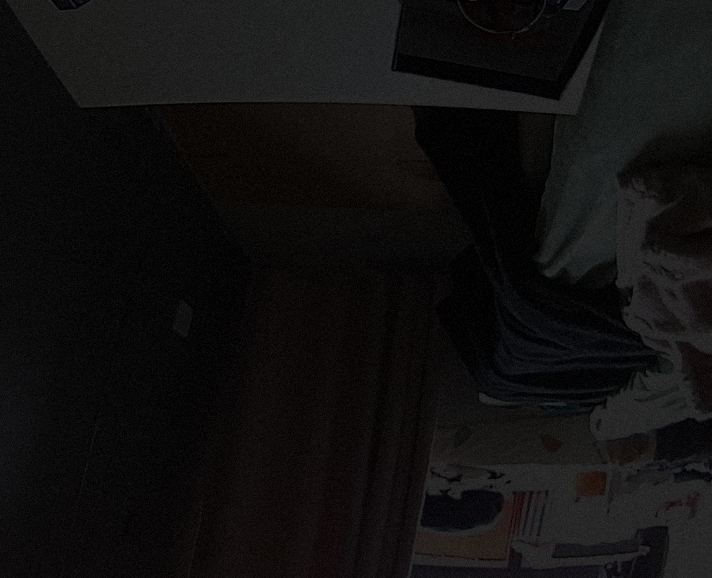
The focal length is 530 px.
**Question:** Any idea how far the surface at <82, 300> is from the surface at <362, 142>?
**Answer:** 0.673 m

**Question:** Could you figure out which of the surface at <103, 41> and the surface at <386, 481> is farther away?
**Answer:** The surface at <386, 481>

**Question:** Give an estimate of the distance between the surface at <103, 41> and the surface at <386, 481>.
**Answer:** 1.340 m

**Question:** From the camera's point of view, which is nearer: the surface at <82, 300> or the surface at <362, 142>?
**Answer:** The surface at <82, 300>

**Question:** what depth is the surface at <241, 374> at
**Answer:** 1.635 m

